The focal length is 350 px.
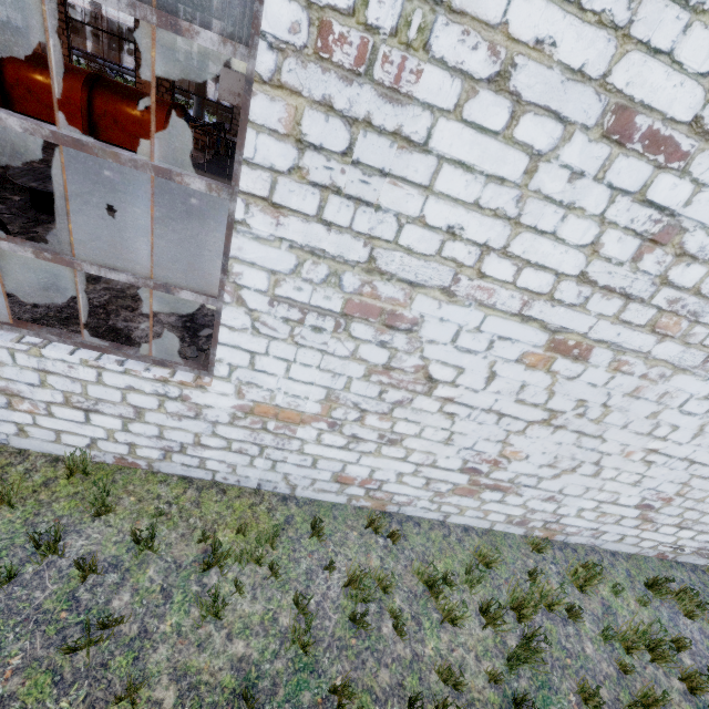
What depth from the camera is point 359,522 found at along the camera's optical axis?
5289mm

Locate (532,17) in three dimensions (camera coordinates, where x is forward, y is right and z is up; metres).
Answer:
(2.31, 1.16, 2.20)

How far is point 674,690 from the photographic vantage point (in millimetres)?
4824

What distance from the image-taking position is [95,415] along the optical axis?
427cm

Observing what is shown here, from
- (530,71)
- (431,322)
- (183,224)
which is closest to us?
(530,71)

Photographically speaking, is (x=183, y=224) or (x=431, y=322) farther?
(x=183, y=224)

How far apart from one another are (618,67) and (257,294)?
3246mm

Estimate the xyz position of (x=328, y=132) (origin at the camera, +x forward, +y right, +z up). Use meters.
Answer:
(2.65, -0.19, 1.66)

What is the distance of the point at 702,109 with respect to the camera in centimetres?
262

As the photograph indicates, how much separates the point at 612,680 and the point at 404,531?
3.16 meters

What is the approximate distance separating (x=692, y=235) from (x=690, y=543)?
6299mm

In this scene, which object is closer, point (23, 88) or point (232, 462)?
point (232, 462)

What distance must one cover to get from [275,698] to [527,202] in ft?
17.1

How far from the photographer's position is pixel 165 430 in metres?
4.44

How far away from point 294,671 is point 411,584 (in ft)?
5.90

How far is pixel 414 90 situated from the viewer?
8.25ft

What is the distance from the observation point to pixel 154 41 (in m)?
15.6

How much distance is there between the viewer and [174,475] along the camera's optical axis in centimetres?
494

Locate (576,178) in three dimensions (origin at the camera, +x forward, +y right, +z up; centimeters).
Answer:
(287, 180, 142)

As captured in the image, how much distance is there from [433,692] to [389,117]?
225 inches

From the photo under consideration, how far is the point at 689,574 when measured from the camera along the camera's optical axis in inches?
261

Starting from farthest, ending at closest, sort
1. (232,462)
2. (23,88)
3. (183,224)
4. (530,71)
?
1. (23,88)
2. (183,224)
3. (232,462)
4. (530,71)

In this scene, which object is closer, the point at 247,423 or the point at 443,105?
the point at 443,105
